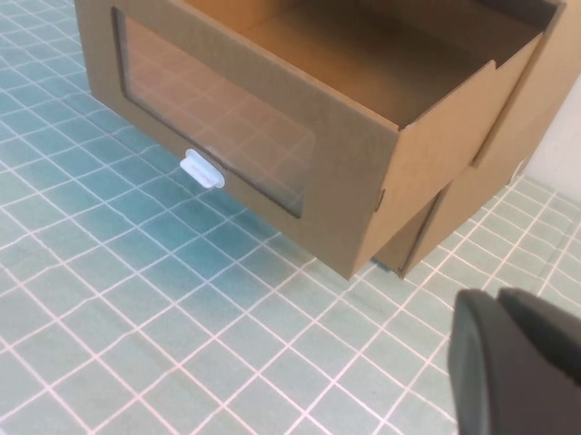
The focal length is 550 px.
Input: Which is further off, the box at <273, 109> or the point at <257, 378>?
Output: The farther one is the point at <257, 378>.
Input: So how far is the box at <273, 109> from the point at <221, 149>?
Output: Best guess: 6.8 cm.
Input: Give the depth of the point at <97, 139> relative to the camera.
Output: Somewhere near 64.1 cm.
